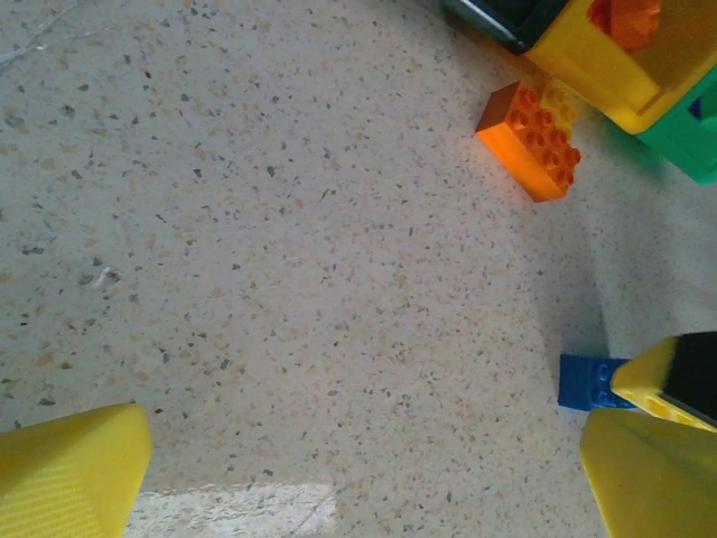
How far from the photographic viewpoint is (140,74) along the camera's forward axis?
0.144 metres

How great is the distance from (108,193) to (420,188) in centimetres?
13.4

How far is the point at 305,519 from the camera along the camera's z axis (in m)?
0.170

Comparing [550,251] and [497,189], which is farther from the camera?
[550,251]

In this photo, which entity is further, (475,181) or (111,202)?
(475,181)

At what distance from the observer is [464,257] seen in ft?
0.744

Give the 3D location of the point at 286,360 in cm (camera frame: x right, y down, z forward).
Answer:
(-2.8, 3.6, 16.9)

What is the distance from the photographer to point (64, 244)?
0.130 m

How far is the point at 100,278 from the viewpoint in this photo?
13.5cm

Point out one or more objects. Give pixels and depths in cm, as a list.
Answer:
- blue brick (588, 381): 26.1 cm
- orange brick (532, 135): 22.8 cm

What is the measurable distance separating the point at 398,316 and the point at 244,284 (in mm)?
74

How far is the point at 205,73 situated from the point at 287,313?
93mm

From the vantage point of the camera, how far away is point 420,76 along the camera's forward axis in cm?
21.5

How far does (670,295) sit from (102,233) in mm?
417

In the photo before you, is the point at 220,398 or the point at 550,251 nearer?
the point at 220,398

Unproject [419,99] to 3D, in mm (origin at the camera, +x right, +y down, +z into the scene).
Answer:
(30, -83, 214)

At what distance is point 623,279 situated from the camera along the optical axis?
1.056ft

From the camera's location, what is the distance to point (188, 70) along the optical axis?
0.153 meters
